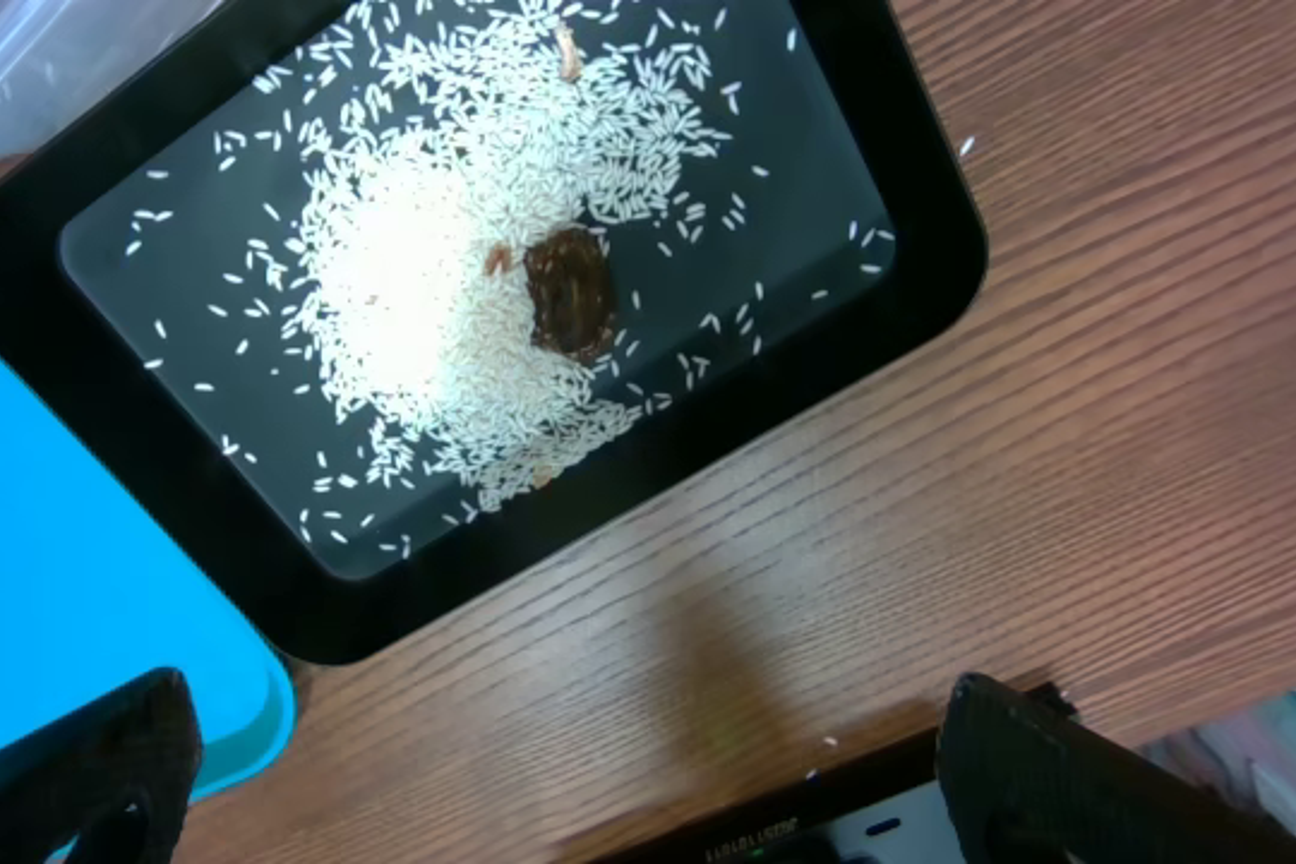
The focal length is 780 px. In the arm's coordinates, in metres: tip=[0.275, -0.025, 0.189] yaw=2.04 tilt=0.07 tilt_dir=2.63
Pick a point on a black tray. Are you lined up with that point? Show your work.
Black tray: pixel (61, 308)
Where the gripper would land: (537, 327)
Offset right in the picture ~ -0.160 m
Offset up in the picture ~ 0.007 m
Picture right, in the arm's axes = (cos(yaw), sin(yaw)) = (cos(2.04), sin(2.04)) = (-0.452, 0.892)
Picture up, in the arm's axes = (-sin(yaw), cos(yaw)) = (-0.892, -0.452)
Move = offset right * picture right + offset up * picture up = -0.160 * (-0.452, 0.892) + 0.007 * (-0.892, -0.452) = (0.066, -0.146) m
Goal = tip + move = (0.275, -0.025) + (0.066, -0.146) = (0.341, -0.171) m
Length of the move = sqrt(0.066**2 + (-0.146)**2) = 0.160 m
Lined up (within 0.02 m)? 0.160 >= 0.02, so no
